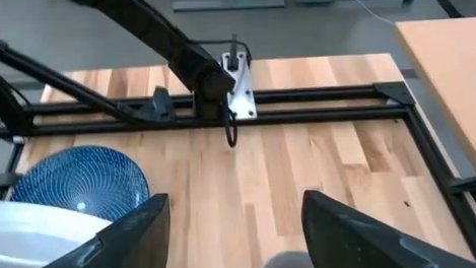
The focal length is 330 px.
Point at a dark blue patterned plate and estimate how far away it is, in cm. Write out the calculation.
Location: (86, 181)
Edges: (32, 168), (149, 192)
Apparent size = √((149 - 32)² + (192 - 168)²) = 119 px
Real size ≈ 20.3 cm
Distance = focal length · real size / apparent size = 330 · 20.3 / 119 = 56.3 cm
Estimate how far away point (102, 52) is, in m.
1.883
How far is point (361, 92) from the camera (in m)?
0.641
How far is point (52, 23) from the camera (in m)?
2.093
